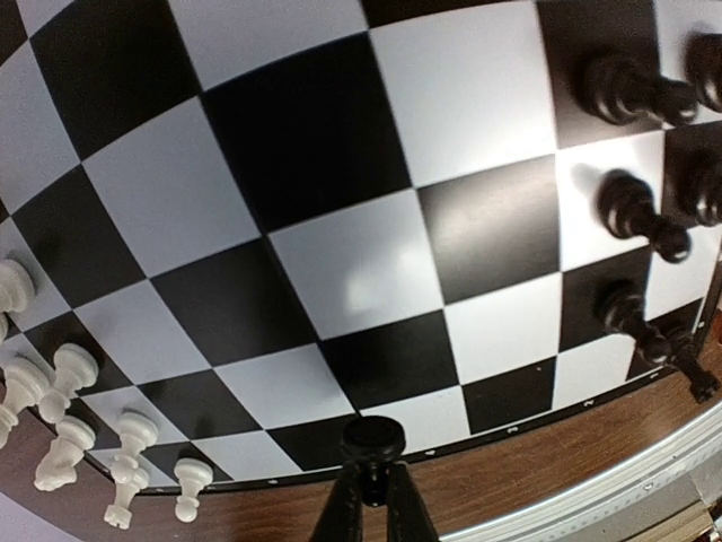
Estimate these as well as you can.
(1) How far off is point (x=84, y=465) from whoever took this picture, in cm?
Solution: roughly 16.4 cm
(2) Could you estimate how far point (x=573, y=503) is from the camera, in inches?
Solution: roughly 9.0 in
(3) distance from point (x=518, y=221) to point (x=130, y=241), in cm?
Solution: roughly 8.7 cm
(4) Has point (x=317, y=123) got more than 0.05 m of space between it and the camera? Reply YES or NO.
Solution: YES
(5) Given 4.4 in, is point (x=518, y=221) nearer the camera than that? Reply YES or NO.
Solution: YES
